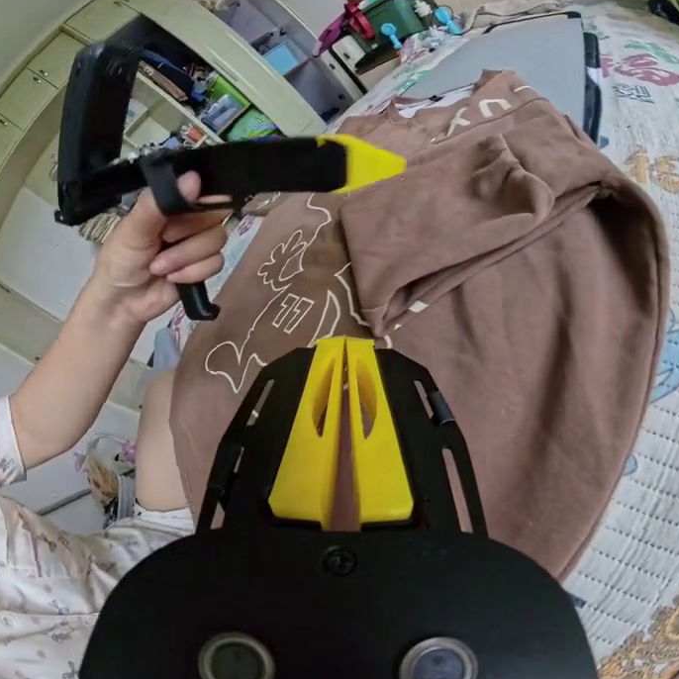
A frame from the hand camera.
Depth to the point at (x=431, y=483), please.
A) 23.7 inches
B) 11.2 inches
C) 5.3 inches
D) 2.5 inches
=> D) 2.5 inches
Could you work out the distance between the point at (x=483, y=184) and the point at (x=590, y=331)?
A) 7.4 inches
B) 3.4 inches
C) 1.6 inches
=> A) 7.4 inches
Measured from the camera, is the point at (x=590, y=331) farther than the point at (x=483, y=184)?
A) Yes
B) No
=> B) No
